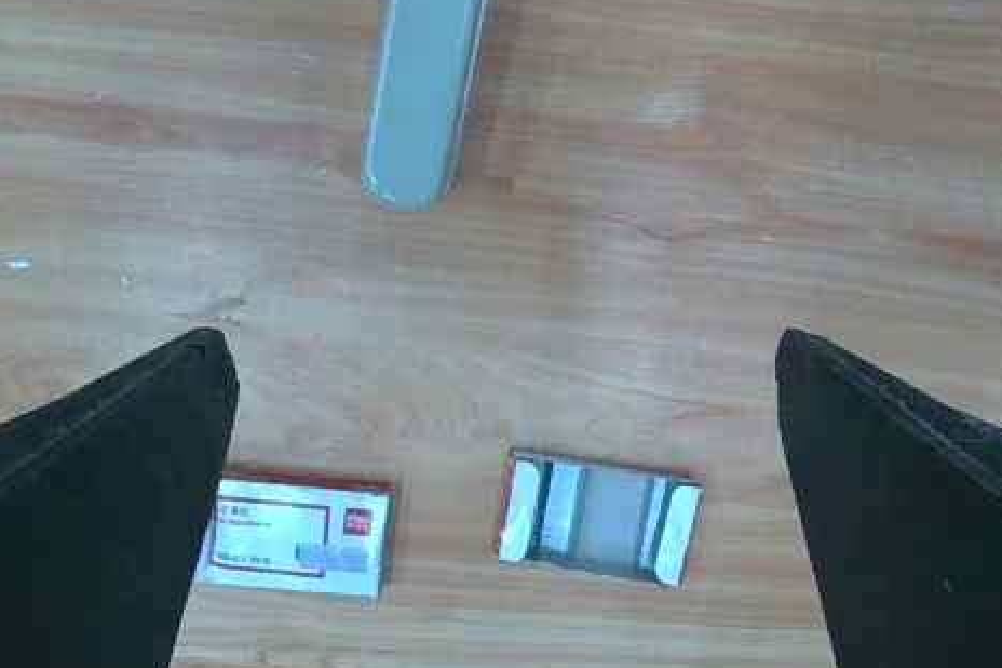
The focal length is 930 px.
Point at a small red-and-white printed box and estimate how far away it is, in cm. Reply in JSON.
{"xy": [296, 537], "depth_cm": 33.0}
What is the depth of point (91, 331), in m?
0.335
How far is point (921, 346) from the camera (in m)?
0.339
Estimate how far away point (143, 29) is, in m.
0.326
